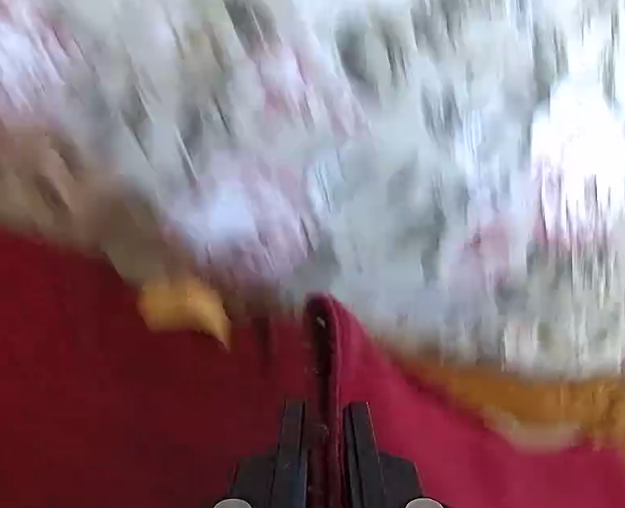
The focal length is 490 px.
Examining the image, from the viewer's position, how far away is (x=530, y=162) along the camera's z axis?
1.019 ft

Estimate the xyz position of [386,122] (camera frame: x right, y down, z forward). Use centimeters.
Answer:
(4.1, -7.5, 27.0)

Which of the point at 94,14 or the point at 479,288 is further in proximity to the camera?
the point at 479,288

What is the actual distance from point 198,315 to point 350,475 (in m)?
0.170

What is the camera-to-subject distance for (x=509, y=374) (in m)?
0.359

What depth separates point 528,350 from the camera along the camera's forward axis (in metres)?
0.359

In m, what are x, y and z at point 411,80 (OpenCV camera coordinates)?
(0.056, -0.101, 0.270)

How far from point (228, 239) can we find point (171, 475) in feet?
0.436

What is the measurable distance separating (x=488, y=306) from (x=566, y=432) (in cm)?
12.3

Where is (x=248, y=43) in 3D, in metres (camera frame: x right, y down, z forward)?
(-0.033, -0.107, 0.234)

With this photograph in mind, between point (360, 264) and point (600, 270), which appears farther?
point (600, 270)

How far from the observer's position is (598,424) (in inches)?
13.49

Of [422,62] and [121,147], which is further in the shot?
[422,62]

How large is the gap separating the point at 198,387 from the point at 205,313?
4.6 centimetres

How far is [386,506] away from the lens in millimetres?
78

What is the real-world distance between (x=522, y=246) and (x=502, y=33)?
14.6cm

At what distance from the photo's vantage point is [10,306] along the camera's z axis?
0.183 meters

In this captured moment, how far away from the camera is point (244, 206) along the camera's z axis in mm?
258

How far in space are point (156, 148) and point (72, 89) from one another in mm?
53

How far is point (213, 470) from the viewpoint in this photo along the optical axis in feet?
0.571

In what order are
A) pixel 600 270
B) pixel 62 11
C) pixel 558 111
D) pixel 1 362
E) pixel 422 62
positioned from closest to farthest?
pixel 1 362 < pixel 62 11 < pixel 422 62 < pixel 558 111 < pixel 600 270

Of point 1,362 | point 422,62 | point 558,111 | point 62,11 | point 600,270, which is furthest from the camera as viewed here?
point 600,270

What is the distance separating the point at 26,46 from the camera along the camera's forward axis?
196 mm
